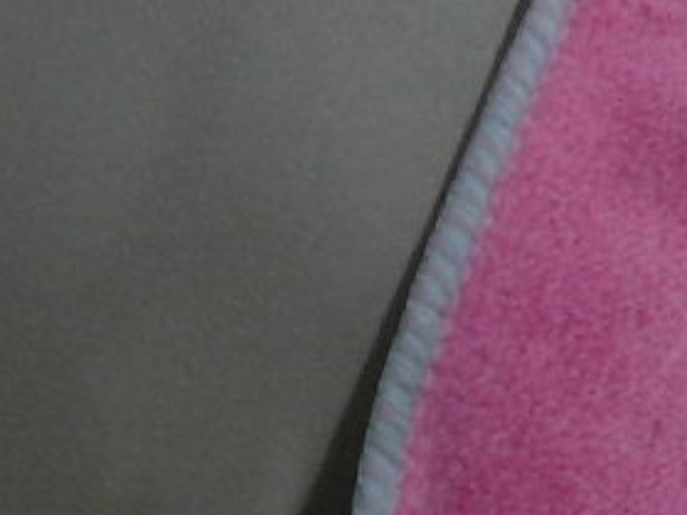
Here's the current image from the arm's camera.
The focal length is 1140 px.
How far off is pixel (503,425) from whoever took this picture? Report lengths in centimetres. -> approximately 17.0 centimetres
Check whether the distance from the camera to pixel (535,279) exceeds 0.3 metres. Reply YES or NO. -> NO
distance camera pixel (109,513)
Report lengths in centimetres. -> approximately 14.9 centimetres
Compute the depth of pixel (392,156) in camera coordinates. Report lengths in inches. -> approximately 6.5 inches
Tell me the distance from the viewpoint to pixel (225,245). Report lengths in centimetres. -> approximately 15.5 centimetres
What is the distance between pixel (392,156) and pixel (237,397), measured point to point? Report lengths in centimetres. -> approximately 4.1 centimetres
